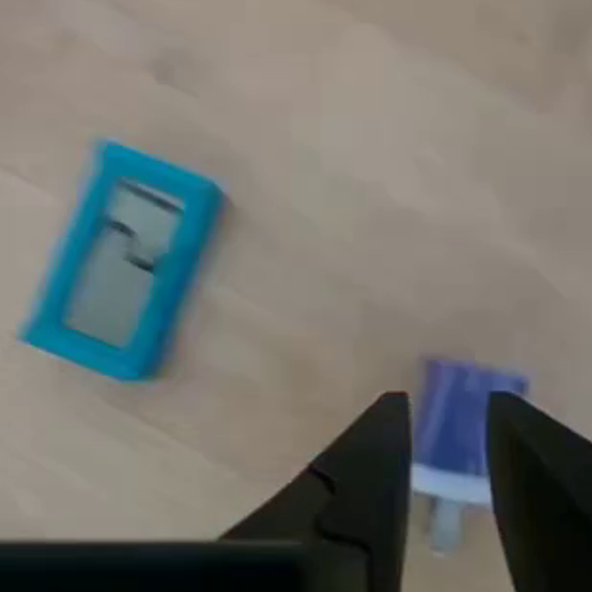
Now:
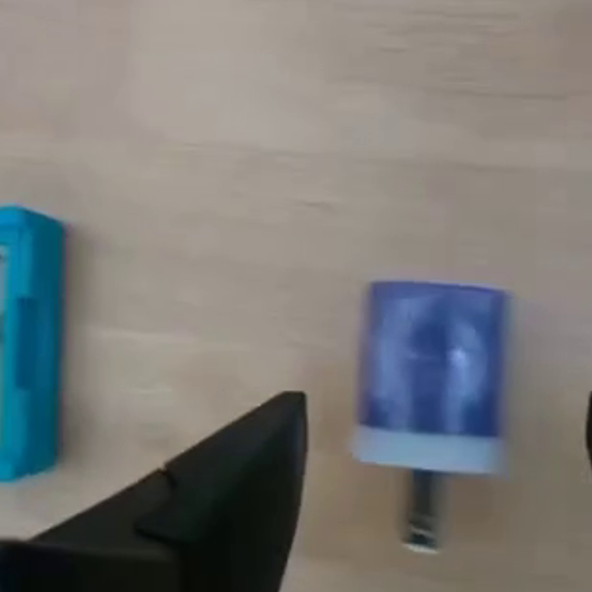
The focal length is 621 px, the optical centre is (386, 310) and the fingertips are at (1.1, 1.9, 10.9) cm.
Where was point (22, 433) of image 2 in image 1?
[146, 350]
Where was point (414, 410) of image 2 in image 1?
[444, 452]
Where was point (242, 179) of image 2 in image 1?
[367, 217]
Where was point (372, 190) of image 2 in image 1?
[455, 265]
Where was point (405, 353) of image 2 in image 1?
[447, 411]
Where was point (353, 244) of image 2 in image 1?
[426, 300]
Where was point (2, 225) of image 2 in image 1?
[192, 187]
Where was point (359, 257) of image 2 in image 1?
[425, 314]
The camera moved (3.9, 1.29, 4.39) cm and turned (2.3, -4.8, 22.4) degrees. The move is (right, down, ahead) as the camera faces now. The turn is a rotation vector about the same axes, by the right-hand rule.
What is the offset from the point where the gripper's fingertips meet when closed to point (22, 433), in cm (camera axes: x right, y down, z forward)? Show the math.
Same point in image 1: (146, 350)
Lens distortion: small
Without the rotation = (146, 350) rotated by (-2.3, 4.8, -22.4) degrees = (239, 450)
Shift in x = 239 - 22 = 217 px
Pixels from centre = 239 - 386 = -147 px
Depth = (focal length * move right - pixels from centre * move ahead) / shift = (621 * 3.9 - (-147) * 4.39) / 217 = (2421.9 - (-645.33)) / 217 = 3067.23 / 217 = 14.1 cm
Right of the camera = (x - centre x) * depth / focal length = (22 - 386) * 14.1 / 621 = -8.3 cm
Down from the camera = (y - centre y) * depth / focal length = (433 - 310) * 14.1 / 621 = 2.8 cm
From the fingertips = (right, down, depth) - fingertips = (-8.3, 2.8, 14.1) - (1.1, 1.9, 10.9) = (-9.4, 0.9, 3.2) cm
Between the fingers? no
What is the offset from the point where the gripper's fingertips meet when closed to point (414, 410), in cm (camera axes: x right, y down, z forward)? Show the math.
Same point in image 1: (444, 452)
Lens distortion: small
Without the rotation = (444, 452) rotated by (-2.3, 4.8, -22.4) degrees = (553, 436)
Shift in x = 553 - 414 = 139 px
Pixels from centre = 553 - 386 = 167 px
Depth = (focal length * move right - pixels from centre * move ahead) / shift = (621 * 3.9 - 167 * 4.39) / 139 = (2421.9 - 733.13) / 139 = 1688.77 / 139 = 12.1 cm
Right of the camera = (x - centre x) * depth / focal length = (414 - 386) * 12.1 / 621 = 0.5 cm
Down from the camera = (y - centre y) * depth / focal length = (410 - 310) * 12.1 / 621 = 1.9 cm
From the fingertips = (right, down, depth) - fingertips = (0.5, 1.9, 12.1) - (1.1, 1.9, 10.9) = (-0.6, 0.0, 1.2) cm
Between the fingers? maybe
